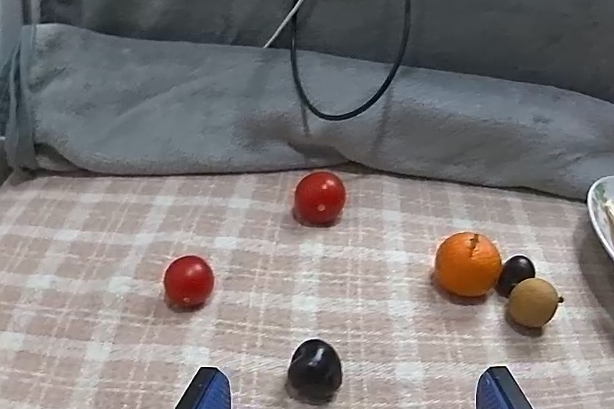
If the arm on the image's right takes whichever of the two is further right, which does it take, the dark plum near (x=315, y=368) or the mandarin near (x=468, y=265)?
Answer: the mandarin
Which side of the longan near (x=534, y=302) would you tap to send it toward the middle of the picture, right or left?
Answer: right
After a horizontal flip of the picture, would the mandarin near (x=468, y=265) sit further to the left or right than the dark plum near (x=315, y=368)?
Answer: left
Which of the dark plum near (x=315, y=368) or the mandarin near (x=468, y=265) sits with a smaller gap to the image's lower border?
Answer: the dark plum
